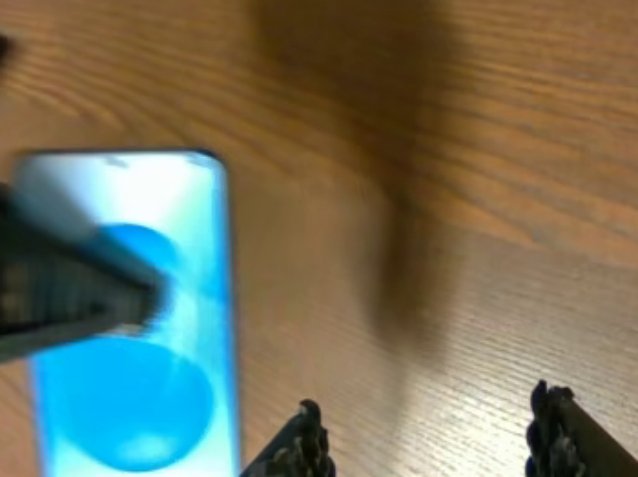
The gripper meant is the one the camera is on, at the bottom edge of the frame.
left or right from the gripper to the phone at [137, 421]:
Left
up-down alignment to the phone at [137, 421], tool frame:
3.6 in down
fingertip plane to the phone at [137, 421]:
4.3 in
